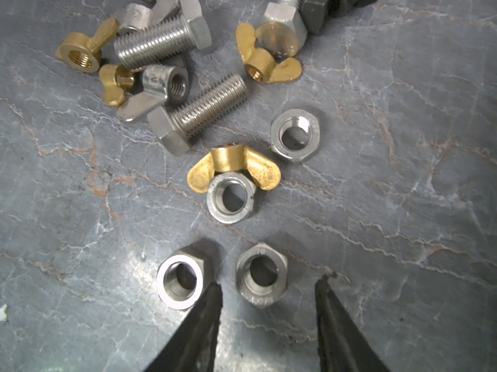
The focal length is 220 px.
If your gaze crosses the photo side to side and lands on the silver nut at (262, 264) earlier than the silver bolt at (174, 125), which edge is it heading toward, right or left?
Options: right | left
left

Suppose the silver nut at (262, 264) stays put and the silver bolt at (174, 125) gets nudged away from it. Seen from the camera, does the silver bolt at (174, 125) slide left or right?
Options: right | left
left

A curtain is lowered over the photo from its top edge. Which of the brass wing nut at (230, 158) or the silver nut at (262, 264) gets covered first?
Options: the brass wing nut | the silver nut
the brass wing nut

